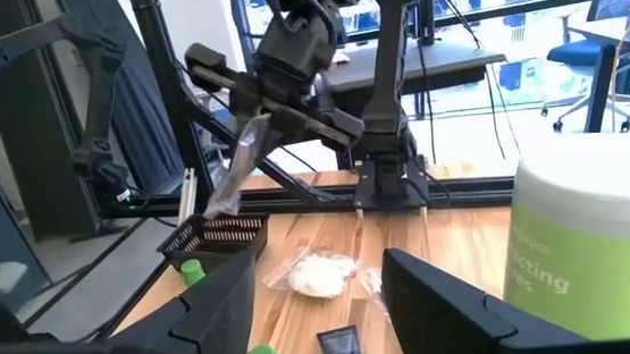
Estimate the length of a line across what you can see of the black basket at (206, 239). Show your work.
True span ≈ 16.4 cm
Edge pixels: (161, 243), (266, 243)
Apparent span = 266 − 161 = 105 px
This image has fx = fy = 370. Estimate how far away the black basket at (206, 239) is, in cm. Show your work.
Distance = focal length × true span / apparent span = 370 × 16.4 / 105 = 57.8 cm
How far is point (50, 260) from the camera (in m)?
2.453
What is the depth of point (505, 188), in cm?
62.0
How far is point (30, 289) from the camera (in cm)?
212.1
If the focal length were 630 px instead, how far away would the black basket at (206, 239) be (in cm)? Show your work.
Distance = focal length × true span / apparent span = 630 × 16.4 / 105 = 98.4 cm
